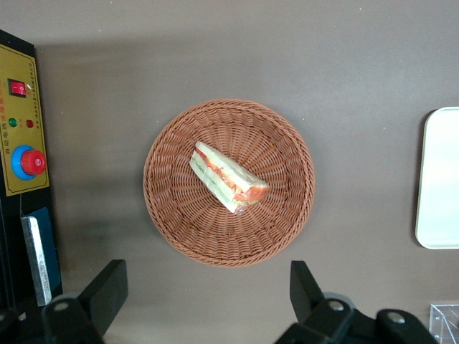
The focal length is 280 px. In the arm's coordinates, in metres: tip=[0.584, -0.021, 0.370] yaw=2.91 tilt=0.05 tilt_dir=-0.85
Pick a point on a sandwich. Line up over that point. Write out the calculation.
Sandwich: pixel (228, 179)
Going straight down, the gripper lands at: (229, 188)
Gap right in the image ~ -0.003 m
Gap up in the image ~ 0.012 m
Image right, in the arm's axes = (cos(yaw), sin(yaw)) = (cos(2.91), sin(2.91)) = (-0.973, 0.230)
Image up, in the arm's axes = (-sin(yaw), cos(yaw)) = (-0.230, -0.973)
Move = gap right * image right + gap up * image up = -0.003 * (-0.973, 0.230) + 0.012 * (-0.230, -0.973) = (0.000, -0.012) m
New position = tip + move = (0.584, -0.021) + (0.000, -0.012) = (0.584, -0.033) m
Length of the move = sqrt(0.000**2 + (-0.012)**2) = 0.012 m
Lined up before moving (within 0.02 m)? 0.012 < 0.02, so yes
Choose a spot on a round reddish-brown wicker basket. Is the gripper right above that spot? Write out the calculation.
Round reddish-brown wicker basket: pixel (161, 186)
Going straight down, the gripper lands at: (229, 188)
Gap right in the image ~ -0.128 m
Gap up in the image ~ -0.013 m
Image right, in the arm's axes = (cos(yaw), sin(yaw)) = (cos(2.91), sin(2.91)) = (-0.973, 0.230)
Image up, in the arm's axes = (-sin(yaw), cos(yaw)) = (-0.230, -0.973)
Move = gap right * image right + gap up * image up = -0.128 * (-0.973, 0.230) + (-0.013) * (-0.230, -0.973) = (0.128, -0.017) m
New position = tip + move = (0.584, -0.021) + (0.128, -0.017) = (0.712, -0.038) m
Length of the move = sqrt(0.128**2 + (-0.017)**2) = 0.129 m
Lined up (within 0.02 m)? 0.129 >= 0.02, so no
